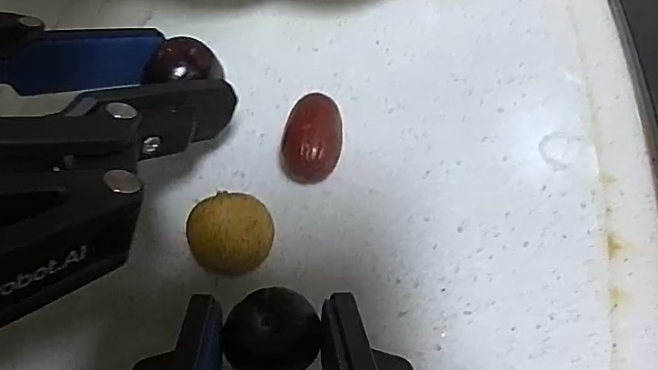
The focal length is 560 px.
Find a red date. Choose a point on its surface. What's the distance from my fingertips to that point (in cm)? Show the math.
Where the fingertips would meet: pixel (275, 313), depth ~ 12.9 cm
Red date: pixel (310, 151), depth ~ 16.1 cm
Ahead = object depth - fingertip depth = 16.1 - 12.9 = 3.2 cm
Right of the fingertips ~ 1.0 cm
Down from the fingertips ~ -3.9 cm
Distance = sqrt(ahead**2 + right**2 + down**2) = sqrt(3.2**2 + 1.0**2 + (-3.9)**2) = 5.1 cm
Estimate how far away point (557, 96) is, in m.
0.18
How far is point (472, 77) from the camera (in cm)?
19.1
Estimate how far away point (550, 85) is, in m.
0.18
